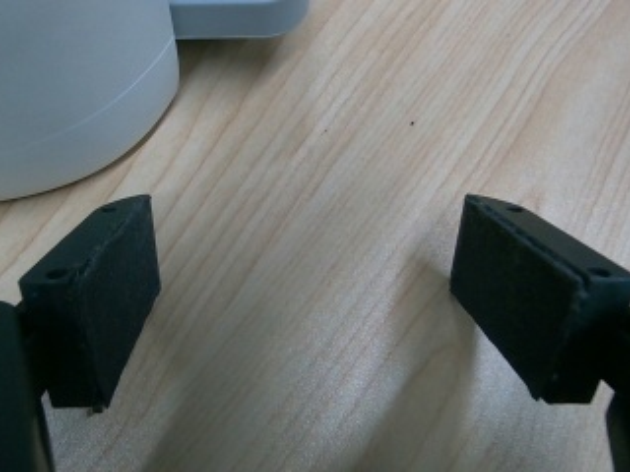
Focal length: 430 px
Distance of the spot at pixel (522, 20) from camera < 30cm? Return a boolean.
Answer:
True
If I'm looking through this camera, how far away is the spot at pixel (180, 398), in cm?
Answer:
9.1cm
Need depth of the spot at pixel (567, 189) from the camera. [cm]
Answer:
12.3cm
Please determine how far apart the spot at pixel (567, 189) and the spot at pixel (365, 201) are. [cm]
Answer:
5.7cm
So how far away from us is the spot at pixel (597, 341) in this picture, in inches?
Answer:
2.5in
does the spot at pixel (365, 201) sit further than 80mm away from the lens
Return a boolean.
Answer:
True
